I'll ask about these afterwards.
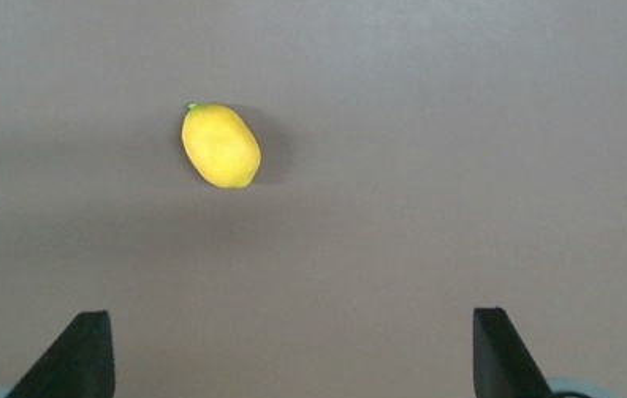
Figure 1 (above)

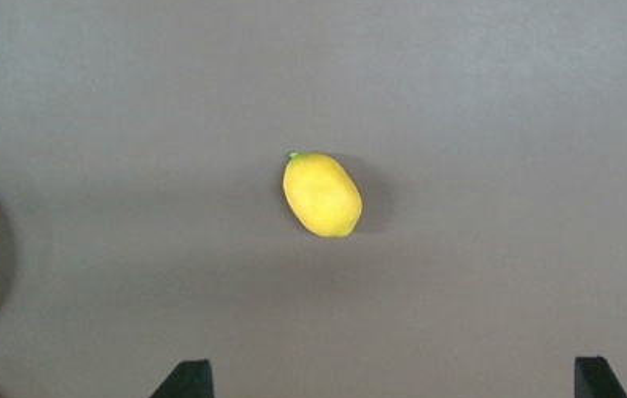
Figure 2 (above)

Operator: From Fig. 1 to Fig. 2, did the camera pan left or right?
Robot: Left
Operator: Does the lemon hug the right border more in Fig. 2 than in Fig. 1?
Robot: Yes
